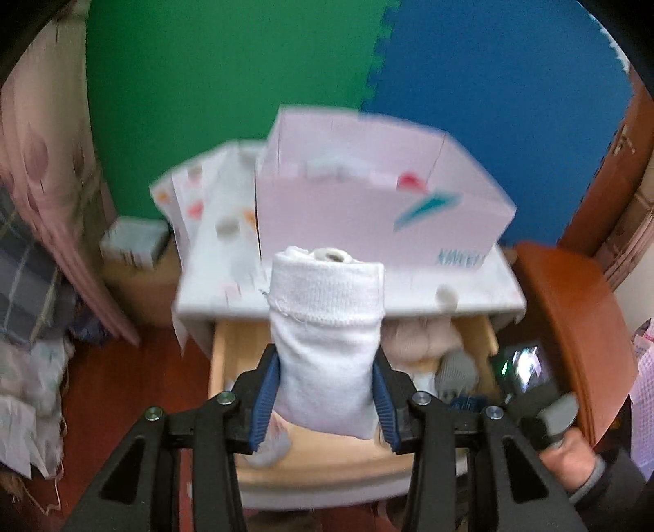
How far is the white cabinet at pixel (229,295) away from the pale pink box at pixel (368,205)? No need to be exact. From the white cabinet at pixel (229,295) to the pale pink box at pixel (368,205) it is 168 millimetres.
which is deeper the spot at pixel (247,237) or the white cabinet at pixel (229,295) When the spot at pixel (247,237) and the white cabinet at pixel (229,295) are compared by camera distance, the farther is the spot at pixel (247,237).
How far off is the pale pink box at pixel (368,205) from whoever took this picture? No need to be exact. The range from the camera to the pale pink box at pixel (368,205) is 226 millimetres.
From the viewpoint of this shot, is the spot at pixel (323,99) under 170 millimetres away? nope
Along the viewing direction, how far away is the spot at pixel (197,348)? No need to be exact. The range from the camera to the spot at pixel (197,348) is 659 millimetres.
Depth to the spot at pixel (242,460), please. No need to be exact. The spot at pixel (242,460) lies at roughly 257 millimetres from the camera.
